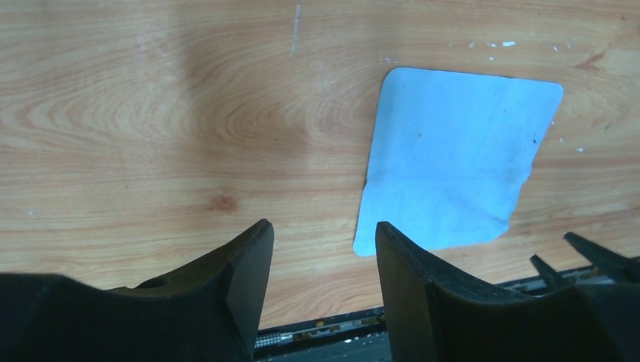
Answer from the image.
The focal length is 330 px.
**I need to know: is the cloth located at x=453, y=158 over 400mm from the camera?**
no

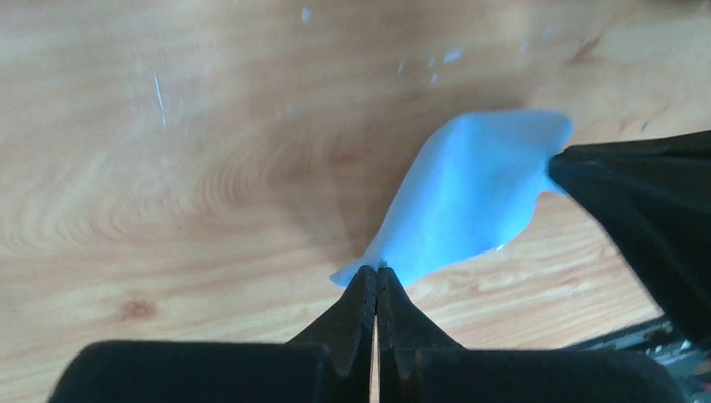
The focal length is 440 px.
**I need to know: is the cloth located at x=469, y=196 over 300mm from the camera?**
no

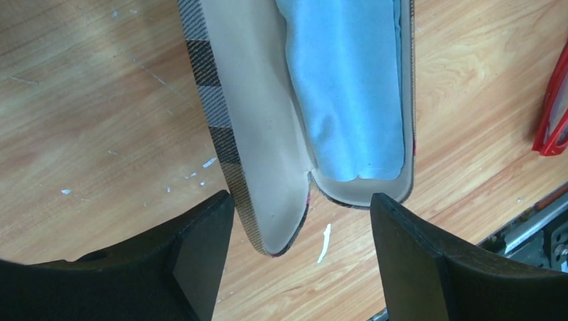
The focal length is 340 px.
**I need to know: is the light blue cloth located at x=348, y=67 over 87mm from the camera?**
yes

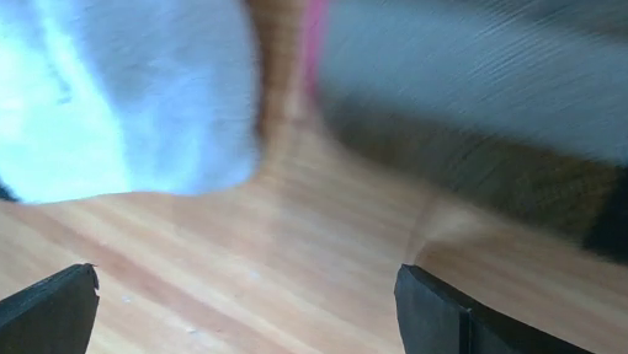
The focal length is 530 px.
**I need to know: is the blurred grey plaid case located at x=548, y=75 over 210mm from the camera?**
no

